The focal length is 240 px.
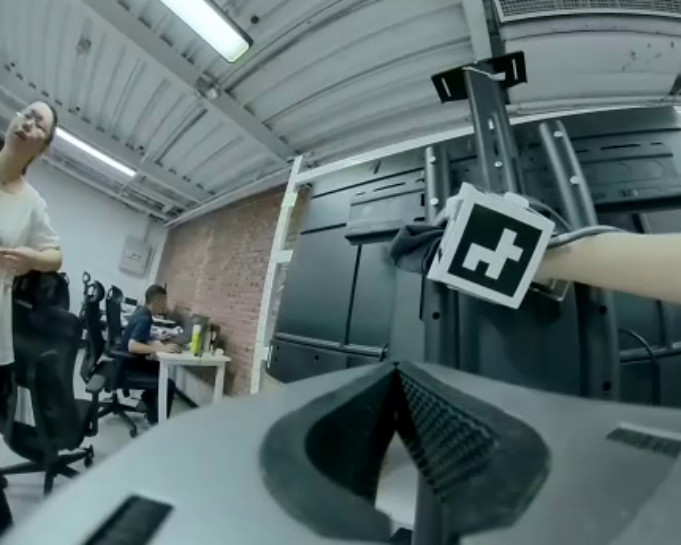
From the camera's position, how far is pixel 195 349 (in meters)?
1.903

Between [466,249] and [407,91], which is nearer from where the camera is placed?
[466,249]

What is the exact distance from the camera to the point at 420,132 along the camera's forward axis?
162.1 centimetres

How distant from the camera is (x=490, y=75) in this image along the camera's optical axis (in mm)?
371

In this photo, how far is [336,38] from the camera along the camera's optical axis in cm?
117.2

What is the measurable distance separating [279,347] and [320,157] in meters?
1.830

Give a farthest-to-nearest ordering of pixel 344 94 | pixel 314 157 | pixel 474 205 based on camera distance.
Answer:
pixel 314 157 > pixel 344 94 > pixel 474 205

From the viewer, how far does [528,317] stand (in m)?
0.298

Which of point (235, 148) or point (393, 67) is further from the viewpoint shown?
point (235, 148)

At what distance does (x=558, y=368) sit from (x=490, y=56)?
1.636 m

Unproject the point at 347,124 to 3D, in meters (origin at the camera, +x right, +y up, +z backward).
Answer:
(0.023, 1.334, -1.941)

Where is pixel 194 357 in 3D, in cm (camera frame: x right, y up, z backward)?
(-118.8, -68.9, -183.4)

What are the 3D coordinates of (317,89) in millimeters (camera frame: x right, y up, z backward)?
(-241, 1441, -1619)

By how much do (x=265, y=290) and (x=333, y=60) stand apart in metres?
1.604

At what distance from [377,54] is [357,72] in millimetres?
214

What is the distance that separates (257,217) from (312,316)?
222.4 cm

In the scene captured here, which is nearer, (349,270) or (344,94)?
(349,270)

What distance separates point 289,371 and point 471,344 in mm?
432

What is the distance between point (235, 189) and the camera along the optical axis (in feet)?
9.409

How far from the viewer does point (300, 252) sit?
0.741 metres

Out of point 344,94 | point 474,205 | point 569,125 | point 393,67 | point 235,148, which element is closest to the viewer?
point 474,205

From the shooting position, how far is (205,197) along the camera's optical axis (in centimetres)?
366.0

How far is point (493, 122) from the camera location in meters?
0.352
